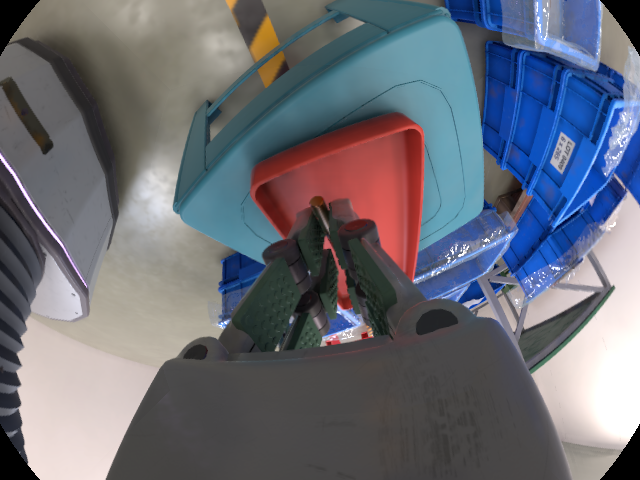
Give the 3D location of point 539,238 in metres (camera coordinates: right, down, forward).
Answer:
(0.772, -0.005, 0.510)

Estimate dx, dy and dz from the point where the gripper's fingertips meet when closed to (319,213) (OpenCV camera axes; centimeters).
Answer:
(-0.8, -2.1, -1.2)

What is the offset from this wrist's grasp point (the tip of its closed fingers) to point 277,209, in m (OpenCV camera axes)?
(-0.039, -0.029, 0.031)

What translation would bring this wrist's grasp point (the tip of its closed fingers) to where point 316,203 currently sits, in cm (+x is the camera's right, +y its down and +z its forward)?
(-1.0, -2.6, -1.6)

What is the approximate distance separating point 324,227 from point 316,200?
2.0 centimetres

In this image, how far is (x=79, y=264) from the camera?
18.6cm

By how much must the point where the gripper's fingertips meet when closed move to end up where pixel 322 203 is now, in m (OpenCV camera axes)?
(-0.007, -0.026, -0.017)

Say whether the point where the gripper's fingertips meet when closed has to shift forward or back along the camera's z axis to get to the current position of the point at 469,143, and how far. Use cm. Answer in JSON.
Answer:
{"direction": "forward", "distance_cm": 2.1}

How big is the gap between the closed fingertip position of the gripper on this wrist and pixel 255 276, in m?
0.431

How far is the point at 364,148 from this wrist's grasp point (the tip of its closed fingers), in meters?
0.072

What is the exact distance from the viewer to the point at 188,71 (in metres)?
0.234

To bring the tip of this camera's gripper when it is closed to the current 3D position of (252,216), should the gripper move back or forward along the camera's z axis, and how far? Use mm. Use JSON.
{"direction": "forward", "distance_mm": 39}

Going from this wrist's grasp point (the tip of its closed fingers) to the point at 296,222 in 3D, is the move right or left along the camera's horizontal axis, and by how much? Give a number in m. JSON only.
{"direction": "left", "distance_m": 0.021}

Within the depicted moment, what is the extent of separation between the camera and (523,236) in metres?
0.597

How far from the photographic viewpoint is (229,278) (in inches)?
21.48

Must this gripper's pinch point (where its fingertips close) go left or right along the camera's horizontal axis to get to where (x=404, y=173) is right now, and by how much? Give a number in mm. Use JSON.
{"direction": "right", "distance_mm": 58}

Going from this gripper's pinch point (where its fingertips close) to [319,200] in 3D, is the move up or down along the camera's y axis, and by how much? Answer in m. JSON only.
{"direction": "up", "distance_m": 0.027}

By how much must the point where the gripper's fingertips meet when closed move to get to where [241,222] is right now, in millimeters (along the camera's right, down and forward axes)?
(-71, -21, 41)
